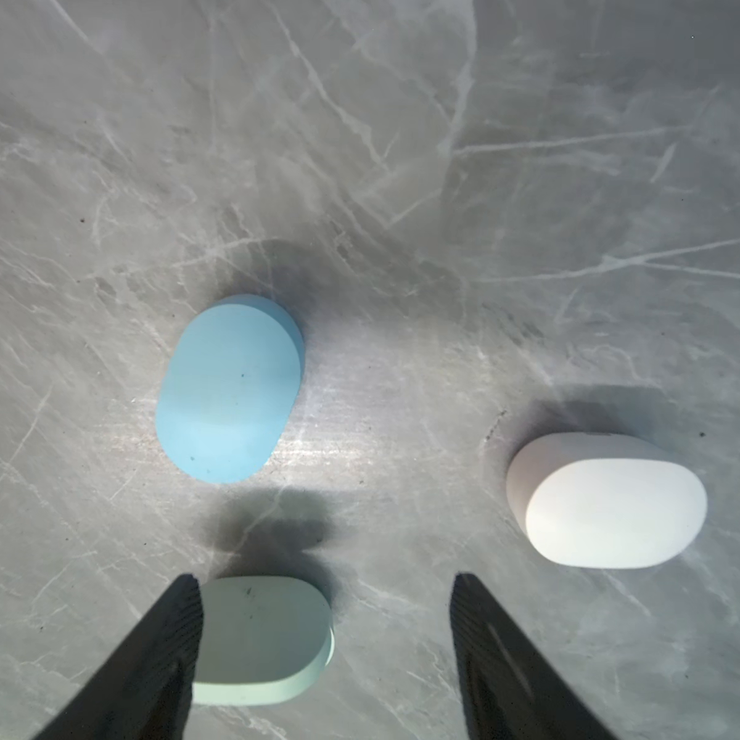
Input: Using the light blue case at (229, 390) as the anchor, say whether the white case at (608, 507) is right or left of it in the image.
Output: right
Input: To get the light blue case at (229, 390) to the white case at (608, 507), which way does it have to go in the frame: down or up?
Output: down
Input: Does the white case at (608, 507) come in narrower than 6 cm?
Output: yes
